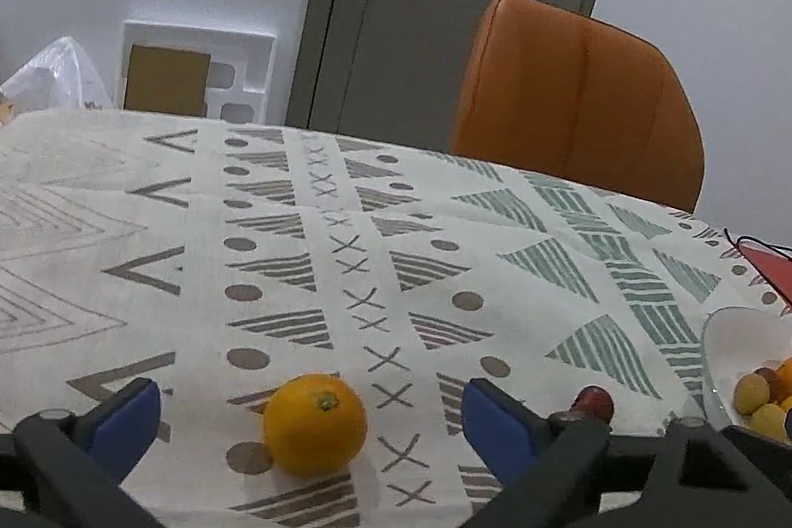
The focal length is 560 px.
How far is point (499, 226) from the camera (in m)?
0.390
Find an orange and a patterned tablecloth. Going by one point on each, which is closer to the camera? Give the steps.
Orange: pixel (315, 423), depth ≈ 18.8 cm
Patterned tablecloth: pixel (22, 250), depth ≈ 27.3 cm
Comparison: 18.8 < 27.3
Closer: orange
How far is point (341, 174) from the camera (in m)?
0.414
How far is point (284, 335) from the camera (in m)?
0.255
